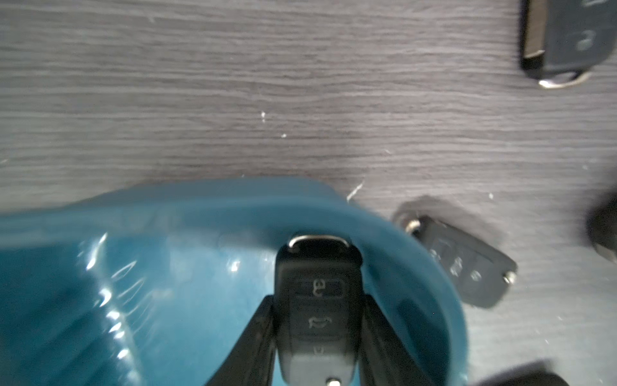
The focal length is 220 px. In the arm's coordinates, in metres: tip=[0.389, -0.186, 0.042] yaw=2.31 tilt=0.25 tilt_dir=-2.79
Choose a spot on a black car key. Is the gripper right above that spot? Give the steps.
Black car key: at (549, 54)
Spot straight below the gripper: (313, 308)
Offset right in the image: about 0.100 m
Offset up in the image: about 0.099 m
Image right, in the arm's axes = (cos(yaw), sin(yaw)) = (cos(2.31), sin(2.31)) = (-0.674, 0.739)
Image up, in the arm's axes = (-sin(yaw), cos(yaw)) = (-0.739, -0.674)
Move = offset right * image right + offset up * image up = 0.100 * (-0.674, 0.739) + 0.099 * (-0.739, -0.674) = (-0.141, 0.007) m
Target = tip + move = (0.389, -0.186) + (-0.141, 0.007) = (0.248, -0.179) m
Length of the move = sqrt((-0.141)^2 + 0.007^2) = 0.141 m
Lined up (within 0.02 m)? 0.141 >= 0.02, so no
